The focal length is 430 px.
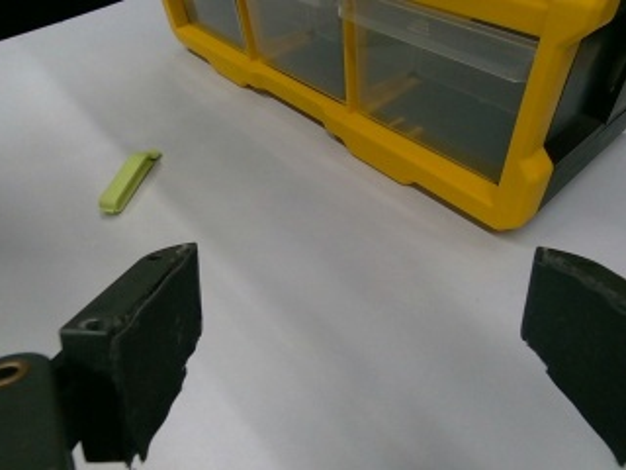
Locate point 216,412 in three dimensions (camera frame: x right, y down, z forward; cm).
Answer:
(-4.2, 7.8, 18.7)

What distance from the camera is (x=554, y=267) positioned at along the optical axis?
0.09 metres

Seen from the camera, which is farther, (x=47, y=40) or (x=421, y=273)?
(x=47, y=40)

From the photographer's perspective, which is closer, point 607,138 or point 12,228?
point 607,138

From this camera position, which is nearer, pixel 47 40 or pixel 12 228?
pixel 12 228

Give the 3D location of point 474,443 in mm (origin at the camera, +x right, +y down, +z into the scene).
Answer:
(64, 83, 167)

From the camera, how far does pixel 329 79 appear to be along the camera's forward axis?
11.76 inches

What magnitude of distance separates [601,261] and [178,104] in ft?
1.10

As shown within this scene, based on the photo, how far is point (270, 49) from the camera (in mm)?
340

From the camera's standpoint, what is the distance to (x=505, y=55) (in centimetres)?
17.6

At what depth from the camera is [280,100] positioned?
360mm

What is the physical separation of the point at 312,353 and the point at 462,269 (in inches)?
3.58

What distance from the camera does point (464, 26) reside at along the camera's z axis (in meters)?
0.18

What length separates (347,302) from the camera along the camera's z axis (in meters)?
0.22

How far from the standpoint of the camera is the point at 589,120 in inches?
8.59

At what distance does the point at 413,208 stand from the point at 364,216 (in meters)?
0.03

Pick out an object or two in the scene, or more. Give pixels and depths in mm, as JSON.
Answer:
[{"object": "organizer", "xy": [435, 167], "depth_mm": 247}, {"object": "bench", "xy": [298, 324], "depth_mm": 213}]

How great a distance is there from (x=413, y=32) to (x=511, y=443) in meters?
0.19
